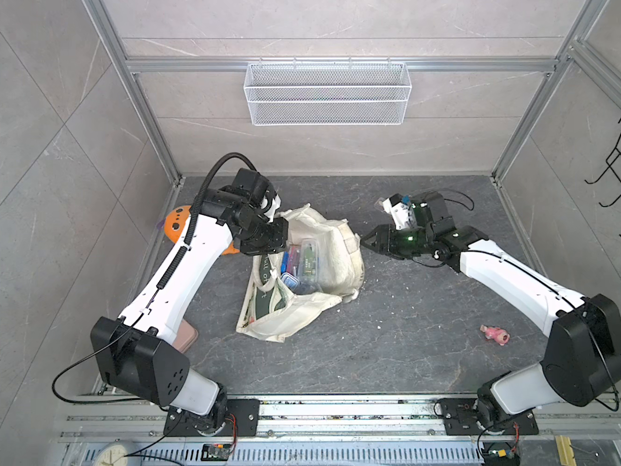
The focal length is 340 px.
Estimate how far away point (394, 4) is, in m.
0.831
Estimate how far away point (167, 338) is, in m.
0.431
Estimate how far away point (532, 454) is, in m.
0.712
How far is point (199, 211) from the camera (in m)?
0.526
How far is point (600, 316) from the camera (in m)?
0.463
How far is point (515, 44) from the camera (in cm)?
91.2
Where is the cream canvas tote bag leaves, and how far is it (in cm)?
(272, 311), 72.2 cm
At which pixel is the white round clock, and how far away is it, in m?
(112, 455), 0.676 m
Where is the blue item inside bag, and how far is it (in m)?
(291, 267), 0.924 m
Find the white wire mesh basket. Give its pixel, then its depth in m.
(349, 98), 0.955 m
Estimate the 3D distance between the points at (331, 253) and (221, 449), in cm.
48.6
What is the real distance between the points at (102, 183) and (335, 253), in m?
0.626
